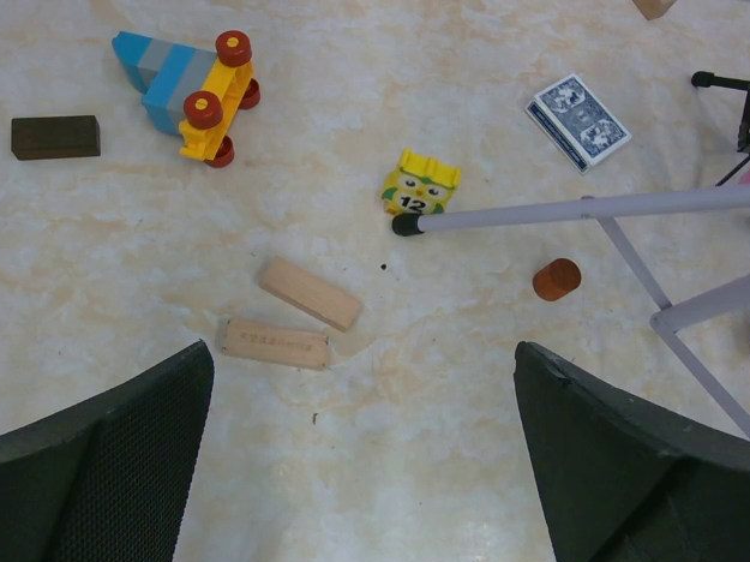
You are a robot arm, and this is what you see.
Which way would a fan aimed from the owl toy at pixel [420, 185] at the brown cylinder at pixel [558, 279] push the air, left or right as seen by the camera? right
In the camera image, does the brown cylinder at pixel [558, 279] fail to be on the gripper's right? no
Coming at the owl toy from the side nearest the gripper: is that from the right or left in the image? left
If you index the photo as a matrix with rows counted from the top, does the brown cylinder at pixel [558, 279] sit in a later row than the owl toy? yes
